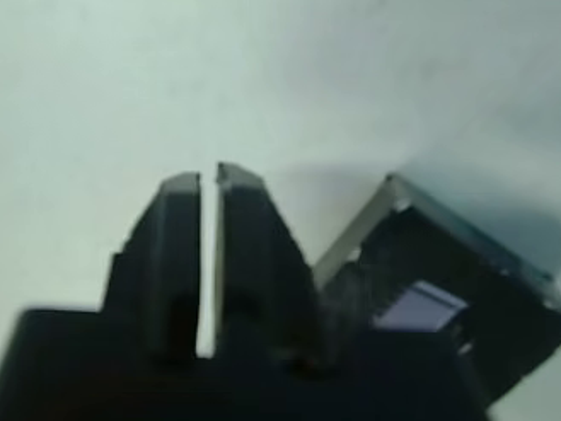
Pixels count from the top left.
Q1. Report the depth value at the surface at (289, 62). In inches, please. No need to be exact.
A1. 6

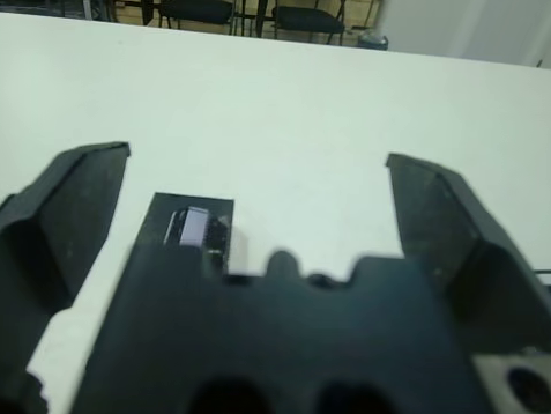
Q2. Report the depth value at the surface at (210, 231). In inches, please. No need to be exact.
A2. 8

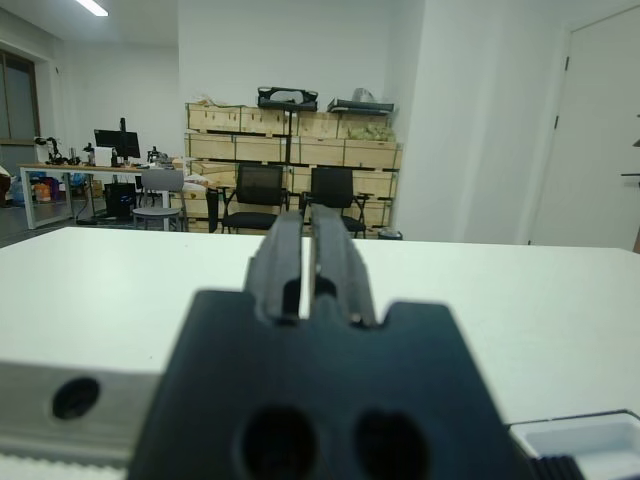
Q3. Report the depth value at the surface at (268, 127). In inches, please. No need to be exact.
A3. 125

